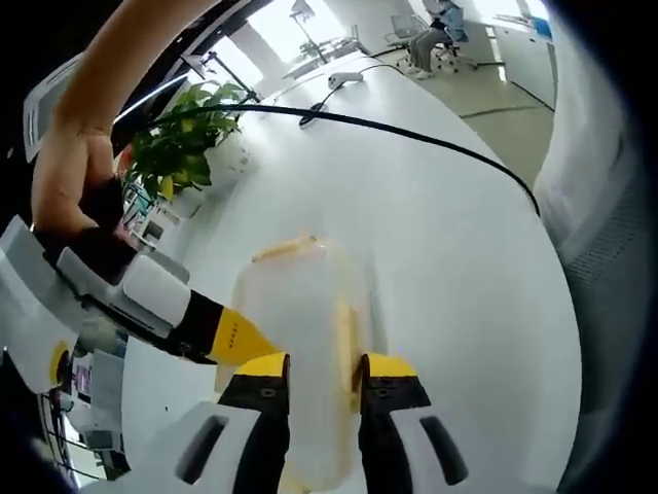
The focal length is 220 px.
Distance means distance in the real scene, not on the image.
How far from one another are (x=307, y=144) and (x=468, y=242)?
38.4 cm

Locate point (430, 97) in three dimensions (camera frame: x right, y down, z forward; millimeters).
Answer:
(203, -308, 307)

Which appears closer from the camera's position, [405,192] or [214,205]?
[405,192]

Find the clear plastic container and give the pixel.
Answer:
[300,340]

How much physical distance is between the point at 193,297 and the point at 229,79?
2318 millimetres

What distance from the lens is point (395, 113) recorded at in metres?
0.328

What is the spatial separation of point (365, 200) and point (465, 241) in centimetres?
13.1

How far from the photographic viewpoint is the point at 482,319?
0.134 m

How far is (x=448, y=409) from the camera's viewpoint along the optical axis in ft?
0.372

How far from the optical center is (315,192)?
321mm

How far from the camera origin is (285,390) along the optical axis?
7.4 cm

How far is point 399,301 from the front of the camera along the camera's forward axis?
0.181m

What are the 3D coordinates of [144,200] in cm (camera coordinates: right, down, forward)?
(-342.0, -101.8, 292.0)

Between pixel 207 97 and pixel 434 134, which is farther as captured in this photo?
pixel 207 97

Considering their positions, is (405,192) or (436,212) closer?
(436,212)

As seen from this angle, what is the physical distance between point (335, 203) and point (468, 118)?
170.7 cm

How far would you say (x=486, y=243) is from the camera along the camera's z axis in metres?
0.158

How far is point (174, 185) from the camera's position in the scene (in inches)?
15.82
